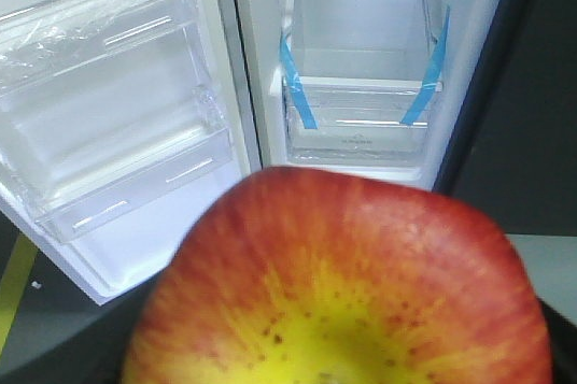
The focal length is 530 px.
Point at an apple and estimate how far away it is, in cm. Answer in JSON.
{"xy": [338, 309], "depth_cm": 8.3}
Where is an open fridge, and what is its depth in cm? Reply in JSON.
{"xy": [361, 28], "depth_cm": 125.1}
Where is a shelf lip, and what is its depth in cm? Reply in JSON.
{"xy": [361, 83], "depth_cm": 96.7}
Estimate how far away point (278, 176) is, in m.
0.10
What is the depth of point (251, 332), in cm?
8.1
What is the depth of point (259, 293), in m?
0.08
